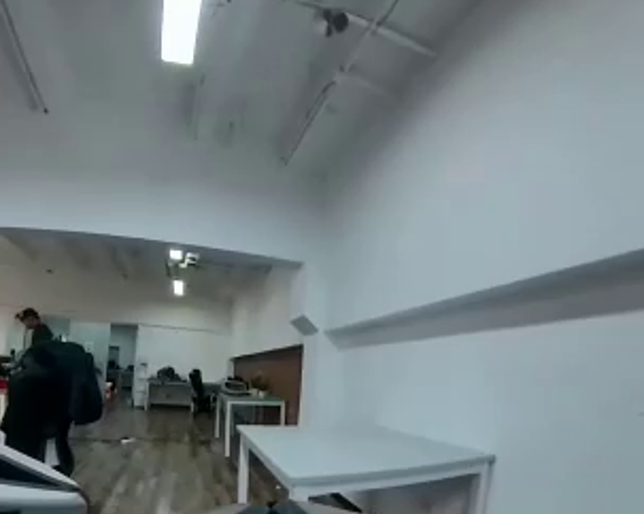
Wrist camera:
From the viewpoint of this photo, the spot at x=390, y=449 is 1.31 m away.
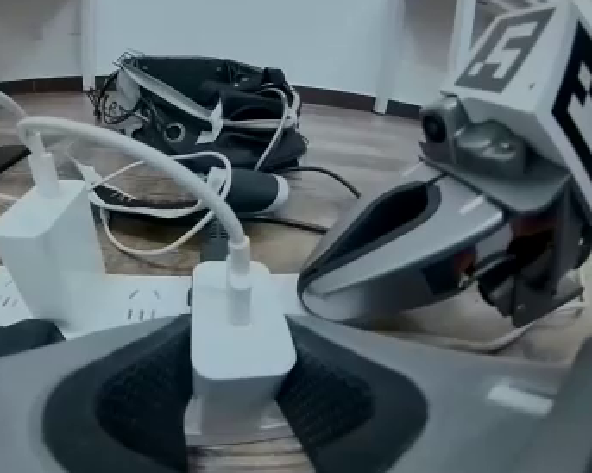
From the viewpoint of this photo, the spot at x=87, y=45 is 0.82 m away.
